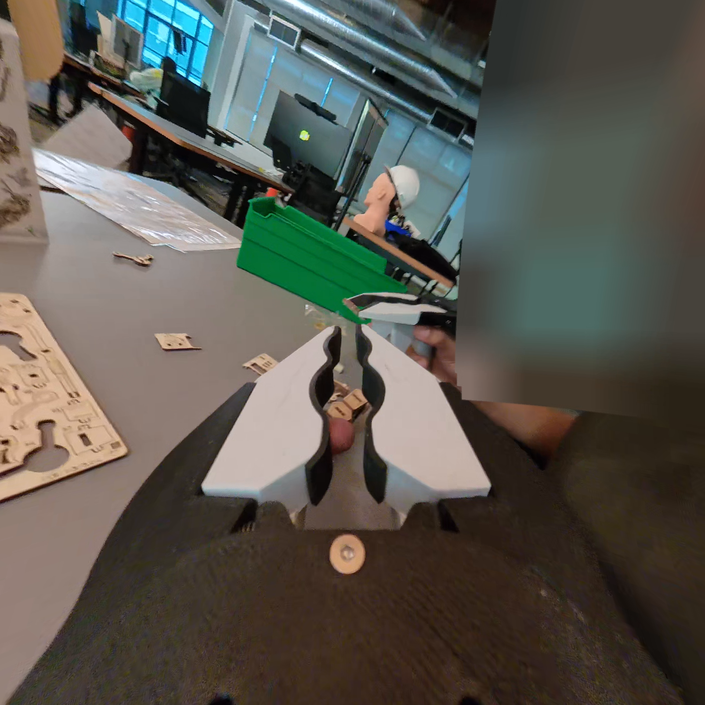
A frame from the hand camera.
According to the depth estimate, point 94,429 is 17 cm from the camera.
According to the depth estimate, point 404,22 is 359 cm from the camera.
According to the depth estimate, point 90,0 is 469 cm from the camera.
